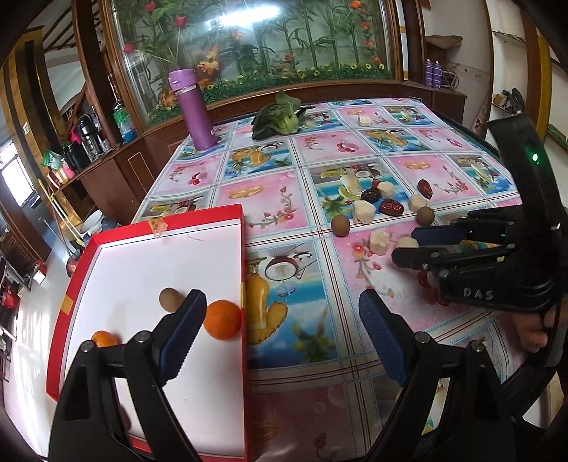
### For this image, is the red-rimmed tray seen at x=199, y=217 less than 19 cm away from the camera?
no

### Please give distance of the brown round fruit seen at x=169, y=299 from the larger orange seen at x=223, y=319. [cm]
6.5 cm

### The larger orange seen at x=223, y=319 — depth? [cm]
15.1 cm

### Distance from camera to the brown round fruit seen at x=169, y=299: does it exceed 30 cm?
no

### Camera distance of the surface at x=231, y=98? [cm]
110.3 cm

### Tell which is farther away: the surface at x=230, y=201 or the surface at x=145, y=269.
the surface at x=230, y=201

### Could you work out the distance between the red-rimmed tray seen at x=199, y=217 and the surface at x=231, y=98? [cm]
117.6 cm

